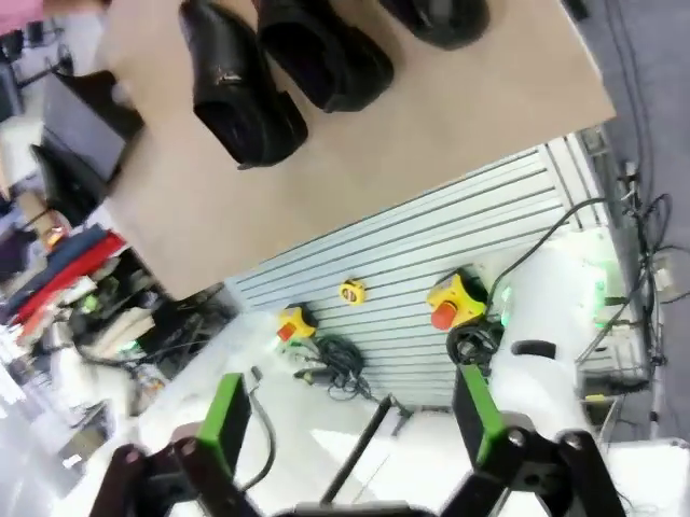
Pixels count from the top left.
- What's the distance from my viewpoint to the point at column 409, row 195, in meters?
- That's 0.488 meters.
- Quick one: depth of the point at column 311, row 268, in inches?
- About 36.5 inches from the camera.
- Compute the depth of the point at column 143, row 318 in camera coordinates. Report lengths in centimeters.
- The depth is 185.1 centimeters.
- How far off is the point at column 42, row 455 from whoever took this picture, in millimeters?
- The point at column 42, row 455 sits about 4091 millimeters away.
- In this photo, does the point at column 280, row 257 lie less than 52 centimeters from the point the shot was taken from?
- Nope
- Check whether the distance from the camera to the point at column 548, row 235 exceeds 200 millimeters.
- Yep
